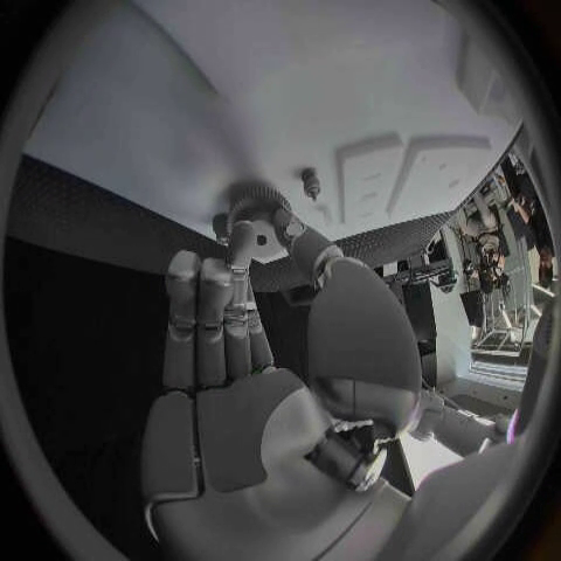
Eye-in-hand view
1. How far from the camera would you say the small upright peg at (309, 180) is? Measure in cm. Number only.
11
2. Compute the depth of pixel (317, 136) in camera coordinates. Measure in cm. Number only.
8
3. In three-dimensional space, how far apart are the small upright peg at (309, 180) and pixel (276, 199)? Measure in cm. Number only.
3
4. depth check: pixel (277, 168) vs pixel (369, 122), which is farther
pixel (277, 168)
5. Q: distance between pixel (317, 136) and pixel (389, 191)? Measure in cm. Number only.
10
